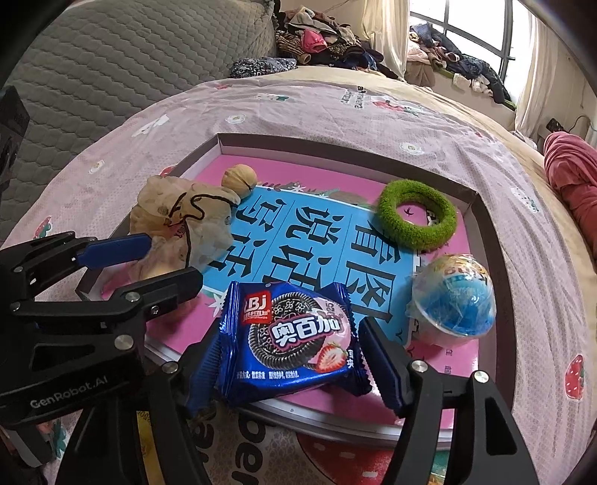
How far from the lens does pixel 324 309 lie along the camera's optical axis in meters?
0.11

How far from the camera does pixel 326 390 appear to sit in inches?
4.38

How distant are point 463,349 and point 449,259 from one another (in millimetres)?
69

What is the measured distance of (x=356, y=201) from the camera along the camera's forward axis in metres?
0.20

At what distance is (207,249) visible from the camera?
14.8 cm

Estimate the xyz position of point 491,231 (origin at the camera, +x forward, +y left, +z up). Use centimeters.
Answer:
(15.0, -17.7, 2.7)

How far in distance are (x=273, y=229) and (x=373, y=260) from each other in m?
0.08

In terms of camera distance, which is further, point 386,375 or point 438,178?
point 438,178

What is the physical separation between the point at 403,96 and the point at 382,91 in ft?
0.25

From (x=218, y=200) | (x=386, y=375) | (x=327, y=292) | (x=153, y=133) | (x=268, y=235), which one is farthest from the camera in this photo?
(x=153, y=133)

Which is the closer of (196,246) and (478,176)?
(196,246)

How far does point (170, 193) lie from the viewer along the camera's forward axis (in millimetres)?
142

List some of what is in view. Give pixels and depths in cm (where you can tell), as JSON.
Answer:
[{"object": "wrapped blue ball toy", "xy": [453, 300], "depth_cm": 9.0}, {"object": "blue cookie packet", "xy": [289, 341], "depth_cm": 10.2}, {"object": "green fuzzy ring", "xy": [415, 215]}]

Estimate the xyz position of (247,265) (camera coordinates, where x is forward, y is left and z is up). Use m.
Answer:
(0.160, 0.034, -0.003)

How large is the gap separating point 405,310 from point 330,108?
0.38 m

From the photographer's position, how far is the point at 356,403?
0.348 ft

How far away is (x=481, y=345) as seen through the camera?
11.6 cm

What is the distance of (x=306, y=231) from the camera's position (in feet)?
0.58
